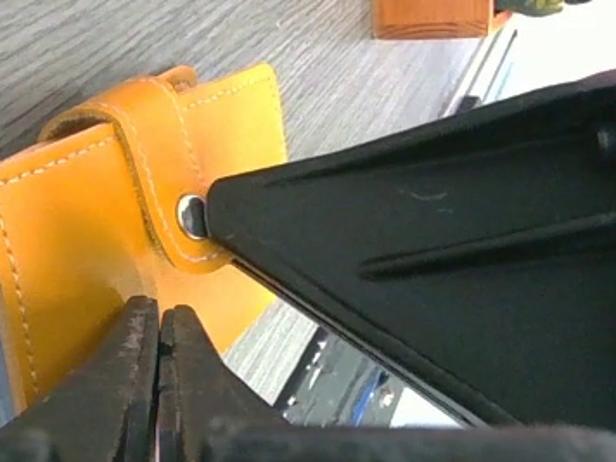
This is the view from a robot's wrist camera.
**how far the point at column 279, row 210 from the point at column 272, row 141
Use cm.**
4.9 cm

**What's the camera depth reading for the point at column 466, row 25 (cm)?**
32.1 cm

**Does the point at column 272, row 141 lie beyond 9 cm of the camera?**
Yes

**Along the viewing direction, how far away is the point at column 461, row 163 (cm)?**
14.5 cm

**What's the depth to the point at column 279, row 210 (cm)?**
14.8 cm

